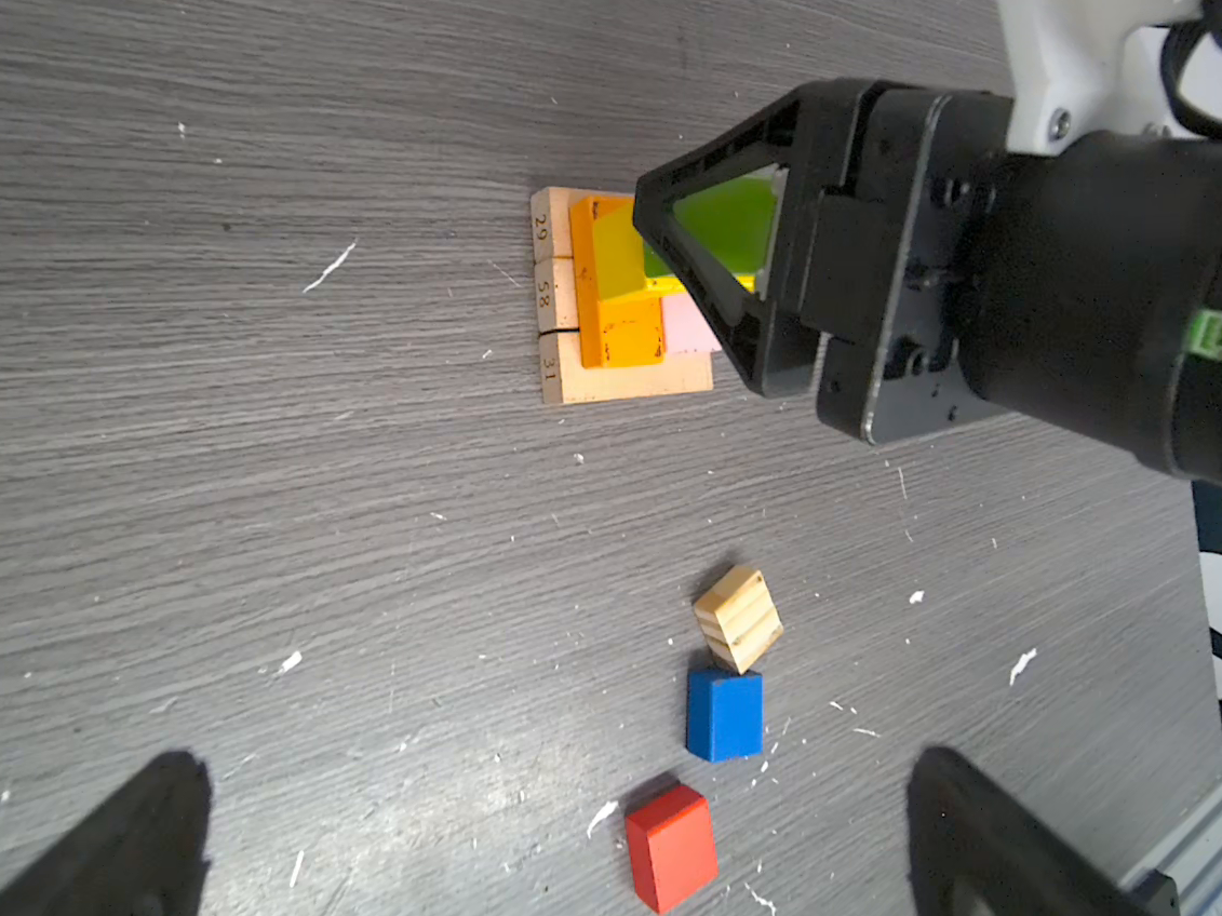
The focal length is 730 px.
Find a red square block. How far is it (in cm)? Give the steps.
Pixel: (670, 839)
Edges: (630, 856), (713, 842)
Apparent size = sqrt((713 - 630)^2 + (856 - 842)^2) = 84 px
True size: about 3.4 cm
Depth = focal length * true size / apparent size = 730 * 3.4 / 84 = 29.5 cm
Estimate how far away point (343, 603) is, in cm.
23.3
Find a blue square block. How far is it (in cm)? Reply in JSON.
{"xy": [728, 714], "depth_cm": 29.4}
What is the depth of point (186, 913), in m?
0.093
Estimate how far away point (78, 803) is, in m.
0.193
